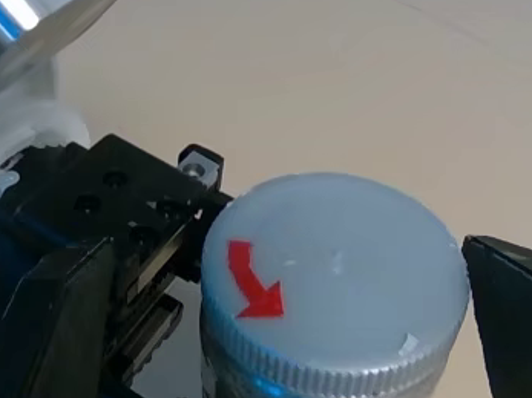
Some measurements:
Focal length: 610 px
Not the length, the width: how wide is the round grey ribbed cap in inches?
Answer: 1.9
